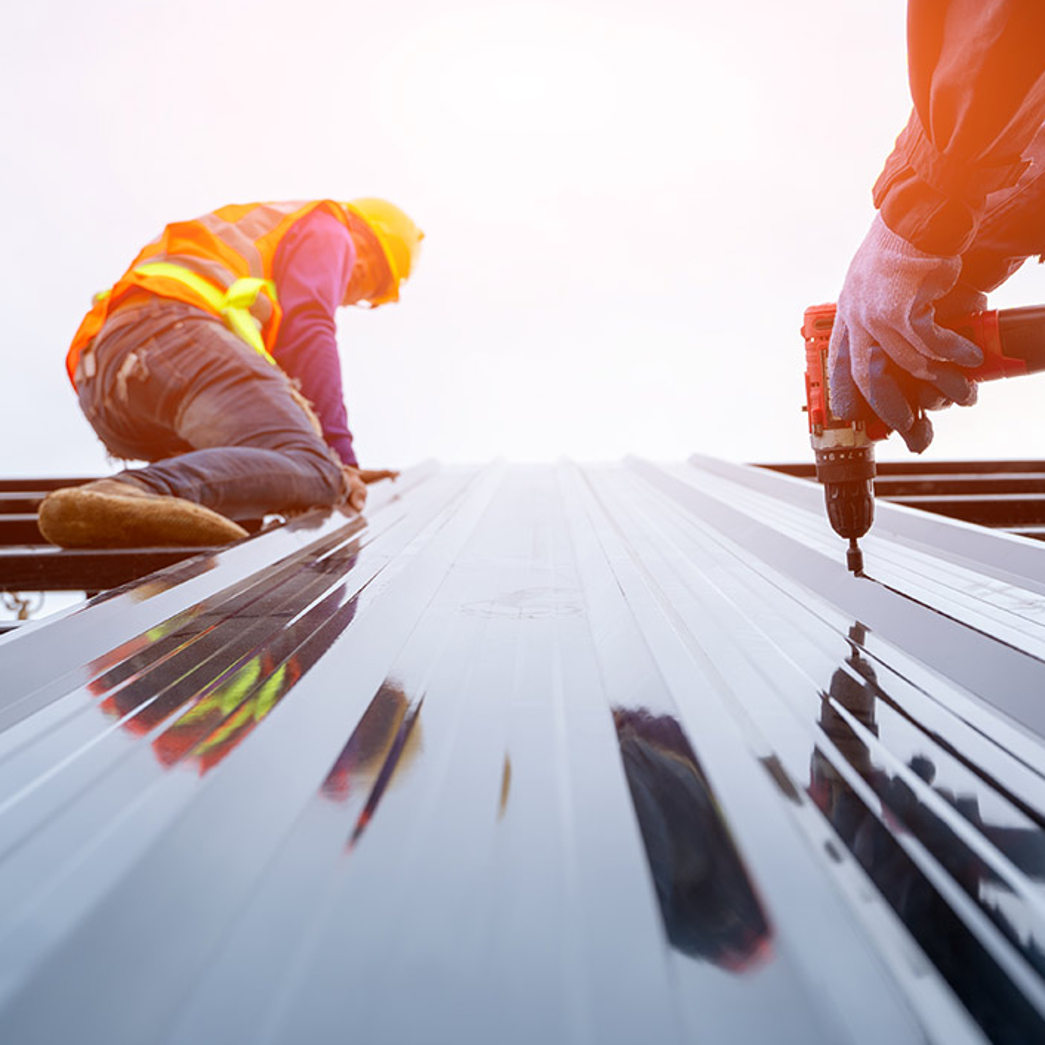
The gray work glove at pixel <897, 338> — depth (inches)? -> 35.6
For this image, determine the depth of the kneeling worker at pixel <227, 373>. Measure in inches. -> 66.1
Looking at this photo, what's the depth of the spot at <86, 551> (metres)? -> 1.243
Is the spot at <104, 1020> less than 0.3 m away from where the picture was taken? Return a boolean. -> False
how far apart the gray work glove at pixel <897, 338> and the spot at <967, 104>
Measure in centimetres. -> 19.5
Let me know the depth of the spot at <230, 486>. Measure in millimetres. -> 1430
